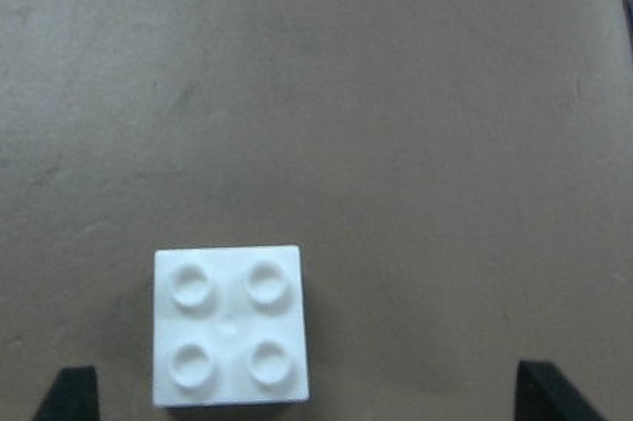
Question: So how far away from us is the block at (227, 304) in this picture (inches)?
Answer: 5.6 in

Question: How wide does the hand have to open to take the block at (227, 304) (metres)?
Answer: 0.031 m

